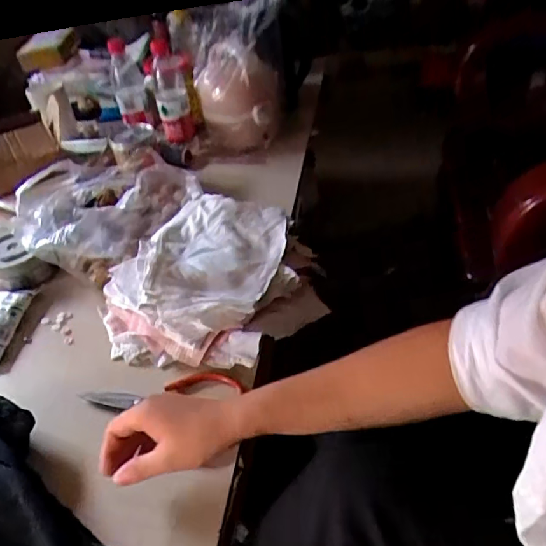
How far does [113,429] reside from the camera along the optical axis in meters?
0.442

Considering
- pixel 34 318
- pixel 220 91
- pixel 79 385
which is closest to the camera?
pixel 79 385

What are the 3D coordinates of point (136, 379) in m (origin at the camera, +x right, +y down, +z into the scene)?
(-0.167, 0.130, 0.598)

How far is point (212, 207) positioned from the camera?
2.281 feet

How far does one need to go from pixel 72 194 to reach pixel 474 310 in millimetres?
686

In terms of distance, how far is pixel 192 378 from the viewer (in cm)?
57.9

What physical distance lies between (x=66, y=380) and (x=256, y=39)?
65.2cm

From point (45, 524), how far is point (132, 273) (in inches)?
11.47

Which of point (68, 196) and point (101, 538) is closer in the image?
point (101, 538)

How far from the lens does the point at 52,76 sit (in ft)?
3.505

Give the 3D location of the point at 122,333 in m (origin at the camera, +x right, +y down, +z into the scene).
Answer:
(-0.193, 0.077, 0.628)

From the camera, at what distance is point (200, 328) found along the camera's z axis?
0.564m

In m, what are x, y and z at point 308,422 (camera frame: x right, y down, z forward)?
(0.031, 0.130, 0.426)

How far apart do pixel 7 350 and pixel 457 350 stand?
0.557m

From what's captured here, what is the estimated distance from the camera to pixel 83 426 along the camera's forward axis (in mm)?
556

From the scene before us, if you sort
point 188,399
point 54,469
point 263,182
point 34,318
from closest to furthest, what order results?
point 188,399 < point 54,469 < point 34,318 < point 263,182

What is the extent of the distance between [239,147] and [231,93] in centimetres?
10.4

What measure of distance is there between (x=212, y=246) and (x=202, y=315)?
12.3 centimetres

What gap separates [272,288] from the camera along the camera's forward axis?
633 mm

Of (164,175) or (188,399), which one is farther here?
(164,175)

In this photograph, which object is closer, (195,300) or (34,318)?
(195,300)

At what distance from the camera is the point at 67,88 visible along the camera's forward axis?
43.01 inches

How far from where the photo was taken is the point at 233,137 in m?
0.962
